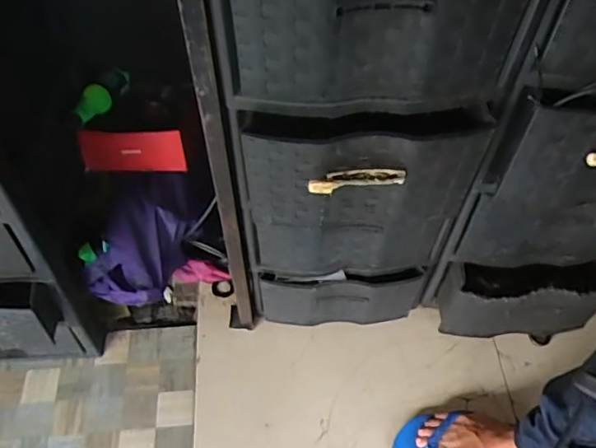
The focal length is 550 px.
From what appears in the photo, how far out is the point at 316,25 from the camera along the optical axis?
21.38 inches

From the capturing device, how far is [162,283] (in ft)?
3.094

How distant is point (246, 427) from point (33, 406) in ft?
1.333

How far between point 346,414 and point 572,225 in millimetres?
522

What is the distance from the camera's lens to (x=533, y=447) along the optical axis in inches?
34.68

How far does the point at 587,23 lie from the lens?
0.590 m

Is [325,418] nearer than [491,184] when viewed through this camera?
No

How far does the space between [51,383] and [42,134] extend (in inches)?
18.73

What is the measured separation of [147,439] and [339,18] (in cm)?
81.8

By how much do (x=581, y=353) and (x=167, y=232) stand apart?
838mm

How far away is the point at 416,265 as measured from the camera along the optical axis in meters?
0.975

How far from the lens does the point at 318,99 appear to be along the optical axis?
62.5cm

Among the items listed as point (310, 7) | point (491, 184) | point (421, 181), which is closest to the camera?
point (310, 7)

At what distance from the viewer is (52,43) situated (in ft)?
3.291

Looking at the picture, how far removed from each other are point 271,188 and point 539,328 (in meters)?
0.691

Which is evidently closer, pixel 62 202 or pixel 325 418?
pixel 62 202

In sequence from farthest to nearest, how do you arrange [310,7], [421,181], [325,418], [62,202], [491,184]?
1. [325,418]
2. [62,202]
3. [491,184]
4. [421,181]
5. [310,7]

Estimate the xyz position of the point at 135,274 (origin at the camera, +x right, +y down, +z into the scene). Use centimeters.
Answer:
(-27.7, 8.6, 93.9)

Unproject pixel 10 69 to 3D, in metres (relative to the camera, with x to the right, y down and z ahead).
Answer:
(-0.472, -0.253, 0.904)

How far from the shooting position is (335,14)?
531 mm

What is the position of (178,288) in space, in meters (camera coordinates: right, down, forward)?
(-0.259, 0.140, 1.192)

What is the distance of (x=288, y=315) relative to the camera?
1084 millimetres

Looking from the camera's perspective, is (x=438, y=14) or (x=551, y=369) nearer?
(x=438, y=14)
